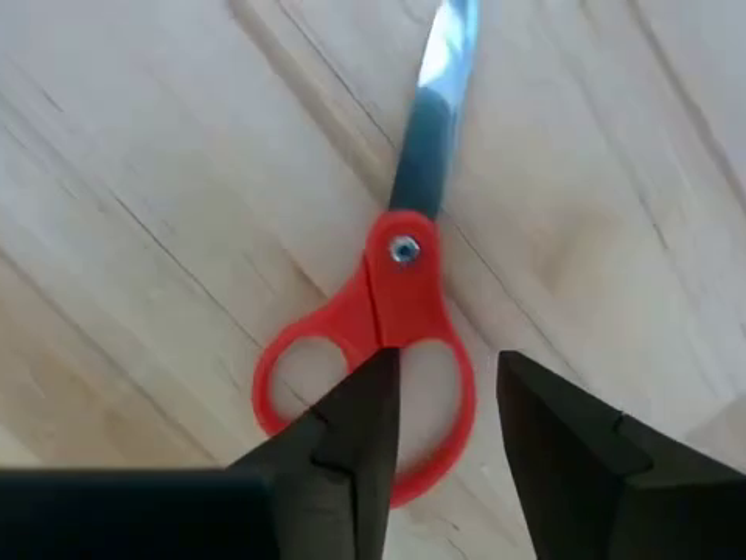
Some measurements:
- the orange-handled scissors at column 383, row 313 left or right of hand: left
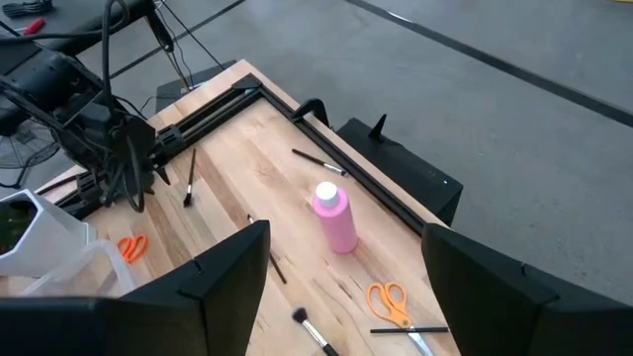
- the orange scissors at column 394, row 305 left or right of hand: right
